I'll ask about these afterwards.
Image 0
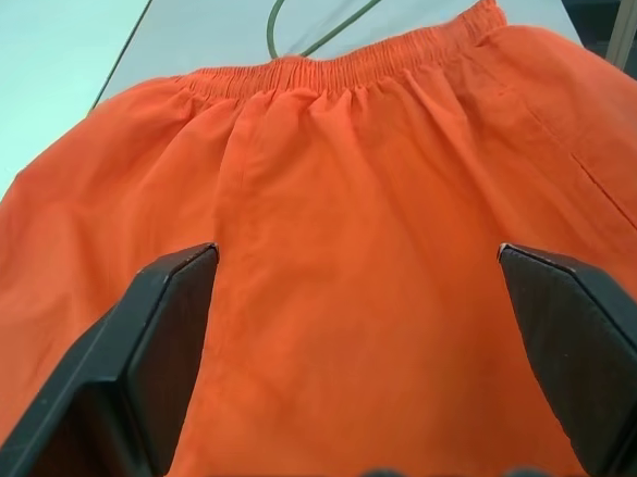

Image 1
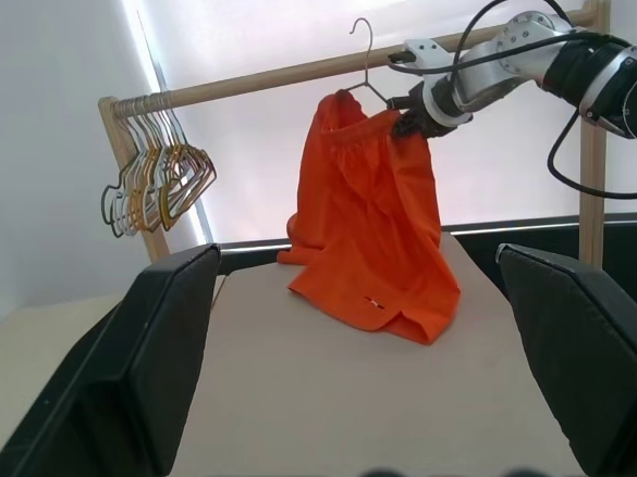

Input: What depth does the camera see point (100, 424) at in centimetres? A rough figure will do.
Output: 6 cm
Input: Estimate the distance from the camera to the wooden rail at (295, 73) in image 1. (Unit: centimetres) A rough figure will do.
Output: 68 cm
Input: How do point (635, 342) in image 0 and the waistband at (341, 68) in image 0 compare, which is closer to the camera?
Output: point (635, 342) in image 0
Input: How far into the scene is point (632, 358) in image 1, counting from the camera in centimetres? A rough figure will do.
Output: 6 cm
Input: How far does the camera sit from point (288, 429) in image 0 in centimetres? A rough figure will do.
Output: 16 cm
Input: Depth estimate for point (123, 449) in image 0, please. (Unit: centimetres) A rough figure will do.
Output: 6 cm
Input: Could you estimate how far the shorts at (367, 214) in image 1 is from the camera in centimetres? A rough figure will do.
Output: 64 cm
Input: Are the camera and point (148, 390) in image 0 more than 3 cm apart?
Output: yes
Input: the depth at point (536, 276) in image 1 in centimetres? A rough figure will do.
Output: 9 cm
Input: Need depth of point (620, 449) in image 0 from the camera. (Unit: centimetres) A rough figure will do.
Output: 7 cm
